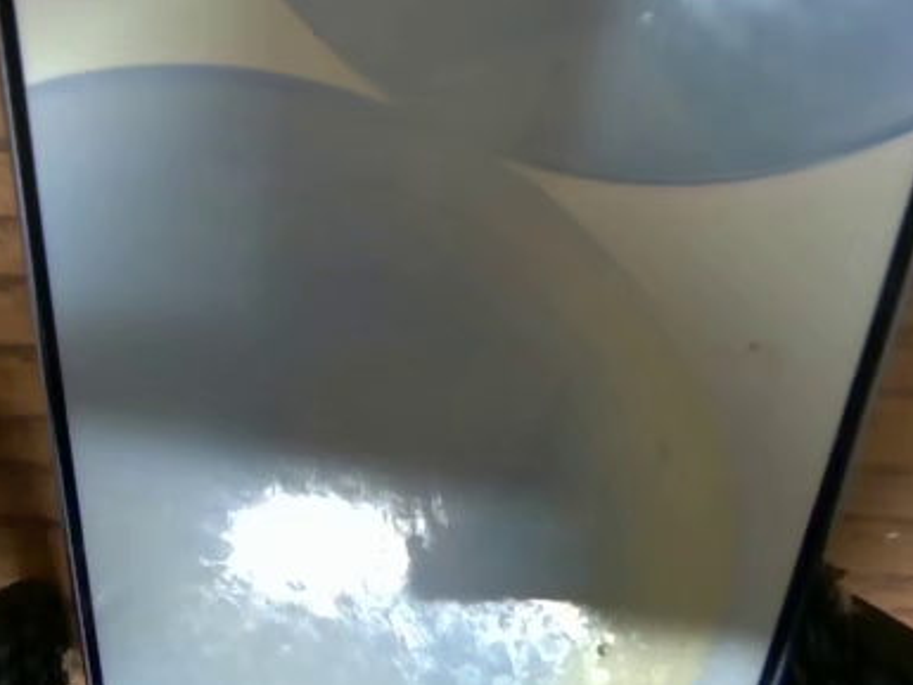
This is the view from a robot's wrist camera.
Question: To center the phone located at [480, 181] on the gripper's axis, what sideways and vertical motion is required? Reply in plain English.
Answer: Jog 0.9 cm to the right and 5.5 cm up.

